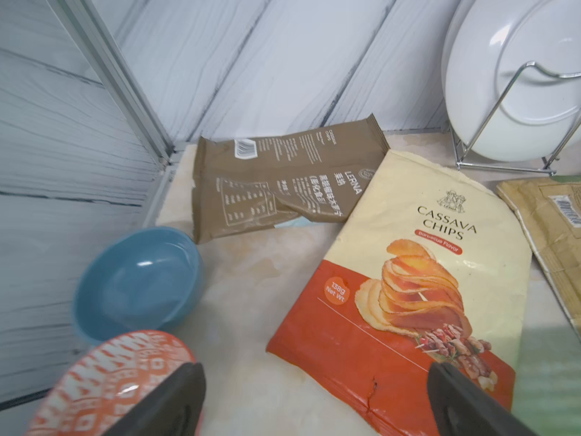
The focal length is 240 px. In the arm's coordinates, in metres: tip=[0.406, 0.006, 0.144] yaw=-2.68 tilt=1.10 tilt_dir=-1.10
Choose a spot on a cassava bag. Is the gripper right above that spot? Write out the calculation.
Cassava bag: pixel (423, 264)
Going straight down, the gripper lands at: (312, 396)
Error right in the image ≈ 0.112 m
Error up in the image ≈ 0.101 m
Image right, in the arm's axes = (cos(yaw), sin(yaw)) = (cos(-2.68), sin(-2.68)) = (-0.895, -0.445)
Image up, in the arm's axes = (-sin(yaw), cos(yaw)) = (0.445, -0.895)
Move = error right × image right + error up × image up = 0.112 × (-0.895, -0.445) + 0.101 × (0.445, -0.895) = (-0.055, -0.140) m
Target = tip + move = (0.406, 0.006) + (-0.055, -0.140) = (0.351, -0.134) m
Length of the move = √((-0.055)² + (-0.140)²) = 0.150 m
Lined up (within 0.02 m)? 0.150 ≥ 0.02, so no
